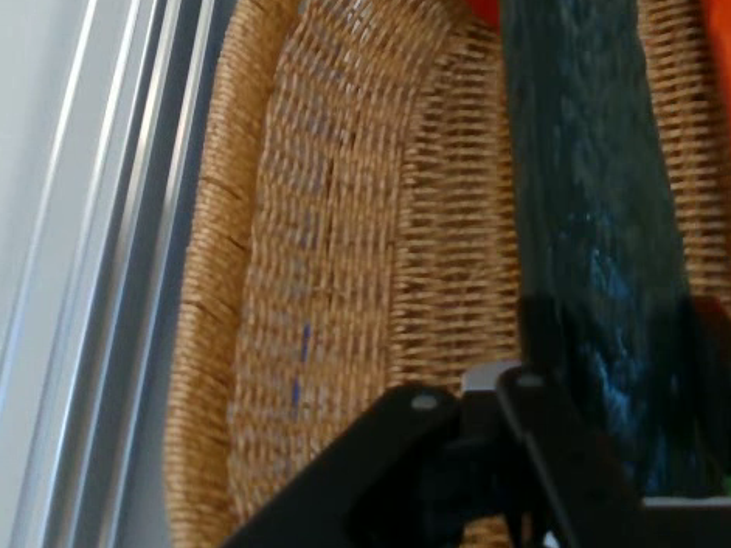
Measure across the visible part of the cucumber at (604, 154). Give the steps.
Physical span ~ 2.8 cm
Endpoints: (514, 163), (659, 149)
Span in pixels = sqrt((659 - 514)**2 + (163 - 149)**2) = 146 px
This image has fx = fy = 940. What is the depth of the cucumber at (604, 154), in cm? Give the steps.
Depth = focal length * physical span / span in pixels = 940 * 2.8 / 146 = 18.0 cm
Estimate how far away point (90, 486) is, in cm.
41.3
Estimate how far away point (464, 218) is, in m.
0.348
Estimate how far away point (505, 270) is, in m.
0.337
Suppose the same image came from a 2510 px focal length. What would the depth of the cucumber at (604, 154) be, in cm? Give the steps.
Depth = focal length * physical span / span in pixels = 2510 * 2.8 / 146 = 48.1 cm
